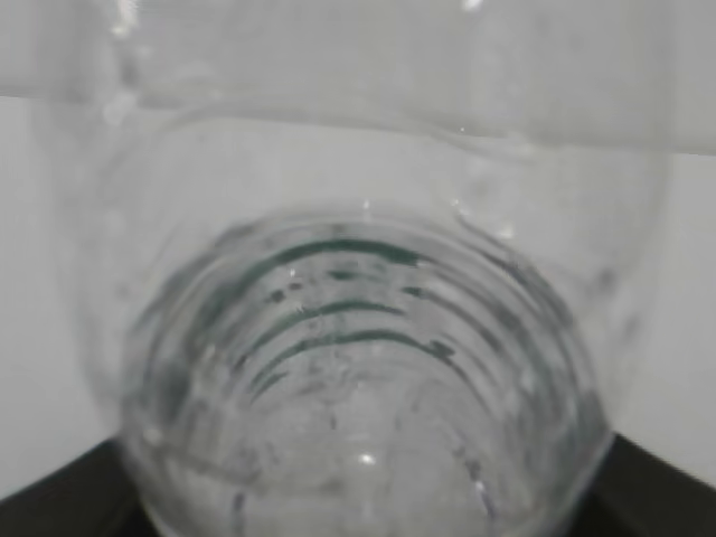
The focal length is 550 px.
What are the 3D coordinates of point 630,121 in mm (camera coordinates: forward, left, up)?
(387, -189, 88)

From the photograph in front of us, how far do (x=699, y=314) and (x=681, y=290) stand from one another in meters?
0.02

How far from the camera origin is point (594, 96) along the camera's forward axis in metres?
0.39

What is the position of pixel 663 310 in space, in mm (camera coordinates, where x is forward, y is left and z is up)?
(265, -145, -30)

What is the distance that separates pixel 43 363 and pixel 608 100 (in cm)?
37.5

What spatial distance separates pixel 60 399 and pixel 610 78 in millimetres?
382

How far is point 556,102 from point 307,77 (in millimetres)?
174

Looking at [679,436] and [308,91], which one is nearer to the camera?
[679,436]

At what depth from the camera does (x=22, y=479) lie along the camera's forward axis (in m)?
0.20

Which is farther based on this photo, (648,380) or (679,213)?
(679,213)

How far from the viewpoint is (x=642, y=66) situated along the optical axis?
38.9 centimetres

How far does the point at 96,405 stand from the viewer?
220 mm

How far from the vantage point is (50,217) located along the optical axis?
31.9 centimetres

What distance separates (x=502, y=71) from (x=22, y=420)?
34.1 cm

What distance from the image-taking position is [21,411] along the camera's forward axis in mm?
217

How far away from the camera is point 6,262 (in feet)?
0.95

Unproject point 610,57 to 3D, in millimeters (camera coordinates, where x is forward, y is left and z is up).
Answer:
(387, -174, 133)

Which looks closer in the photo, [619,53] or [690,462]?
[690,462]

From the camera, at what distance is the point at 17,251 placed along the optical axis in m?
0.30

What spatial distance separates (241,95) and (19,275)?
176mm

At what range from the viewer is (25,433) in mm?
209
